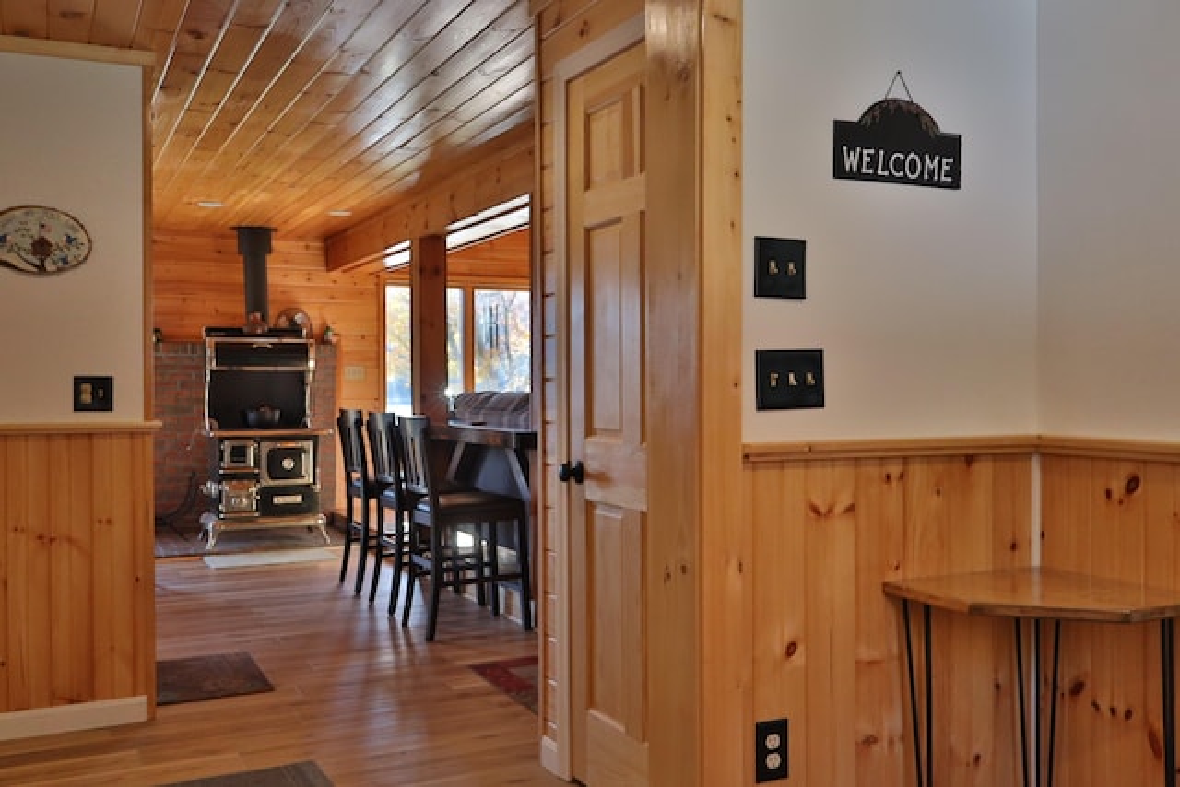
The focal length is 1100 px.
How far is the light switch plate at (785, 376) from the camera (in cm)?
242.0
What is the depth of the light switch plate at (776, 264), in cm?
240.0
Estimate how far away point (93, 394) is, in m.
3.828
